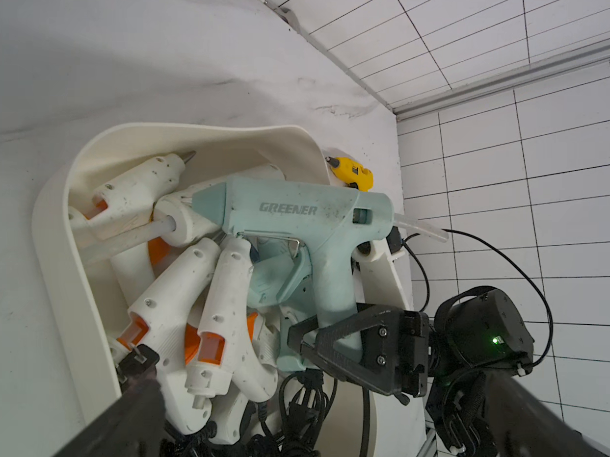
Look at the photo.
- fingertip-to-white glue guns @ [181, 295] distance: 16.3 cm.
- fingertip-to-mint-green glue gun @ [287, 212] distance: 13.2 cm.
